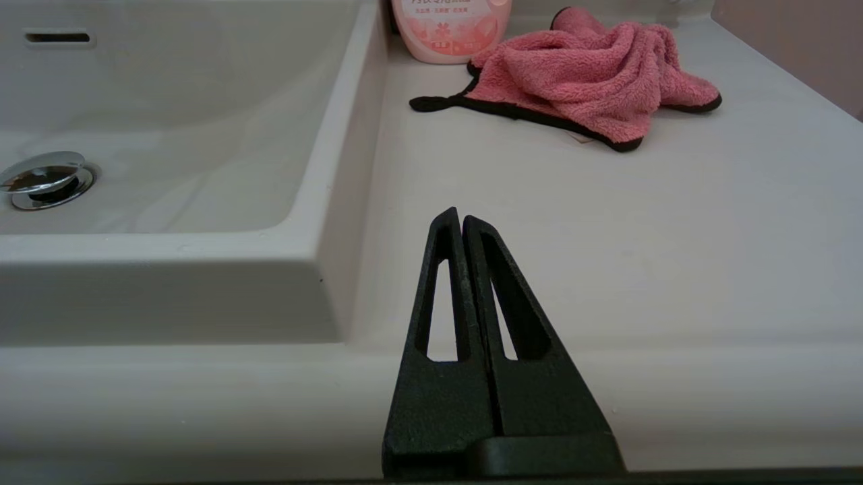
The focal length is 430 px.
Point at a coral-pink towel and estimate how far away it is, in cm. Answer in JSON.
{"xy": [587, 74], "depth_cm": 29.8}
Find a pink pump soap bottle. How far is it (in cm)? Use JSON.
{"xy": [450, 27], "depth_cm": 38.2}
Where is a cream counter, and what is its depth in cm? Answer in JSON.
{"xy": [607, 221], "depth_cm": 25.2}
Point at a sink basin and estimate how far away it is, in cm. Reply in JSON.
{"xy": [201, 135], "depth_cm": 41.5}
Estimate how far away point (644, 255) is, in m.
0.23
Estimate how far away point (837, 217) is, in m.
0.25
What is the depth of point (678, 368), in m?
0.18
